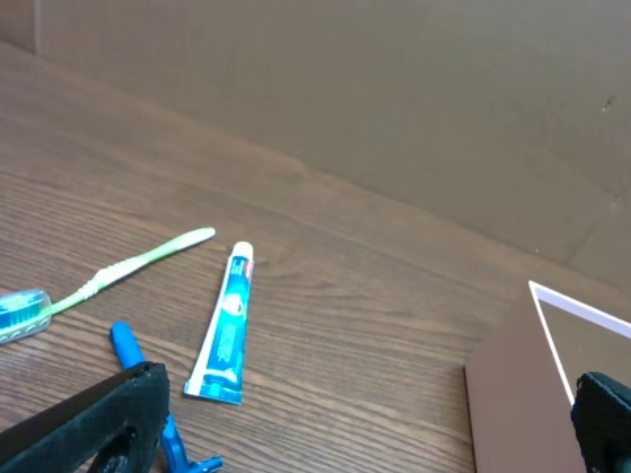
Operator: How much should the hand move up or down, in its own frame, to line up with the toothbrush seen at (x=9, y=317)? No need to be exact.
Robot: down 0.07 m
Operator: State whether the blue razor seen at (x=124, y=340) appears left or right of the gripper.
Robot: left
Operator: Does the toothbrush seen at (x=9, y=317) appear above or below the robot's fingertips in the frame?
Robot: above
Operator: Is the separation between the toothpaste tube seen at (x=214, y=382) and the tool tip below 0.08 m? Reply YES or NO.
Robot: NO
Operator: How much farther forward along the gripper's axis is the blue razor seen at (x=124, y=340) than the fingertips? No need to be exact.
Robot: 0.13 m
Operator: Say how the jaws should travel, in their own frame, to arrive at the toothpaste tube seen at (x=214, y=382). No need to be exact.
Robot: left 0.09 m, down 0.12 m, forward 0.12 m
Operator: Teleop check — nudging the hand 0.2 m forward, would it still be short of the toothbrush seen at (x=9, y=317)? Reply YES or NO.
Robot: NO
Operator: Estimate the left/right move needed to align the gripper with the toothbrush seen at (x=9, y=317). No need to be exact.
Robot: left 0.20 m
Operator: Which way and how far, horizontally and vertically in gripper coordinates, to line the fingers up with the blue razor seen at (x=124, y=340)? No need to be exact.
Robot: left 0.15 m, down 0.09 m
